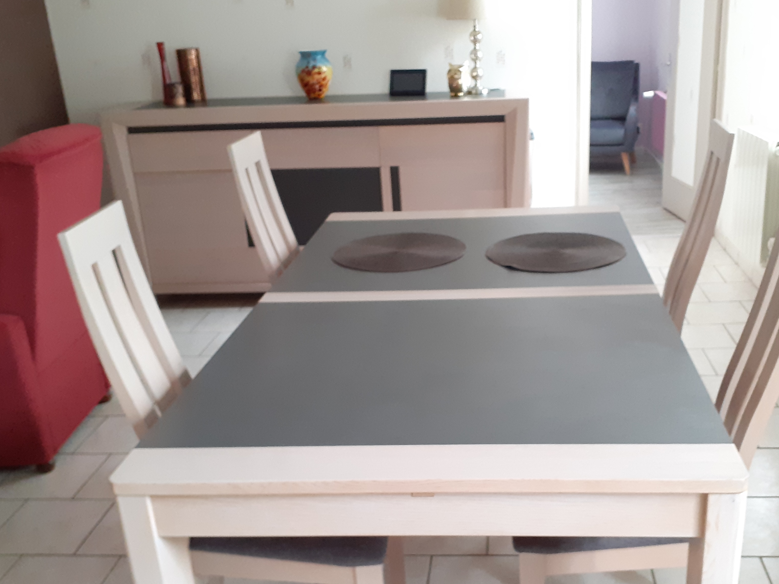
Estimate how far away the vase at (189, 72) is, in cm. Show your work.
Edge pixels: (187, 47), (195, 102)
True span ≈ 28.1 cm
Apparent span = √((195 - 187)² + (102 - 47)²) = 56 px
Focal length ≈ 820 px
Depth = focal length · true span / apparent span = 820 · 28.1 / 56 = 411.5 cm
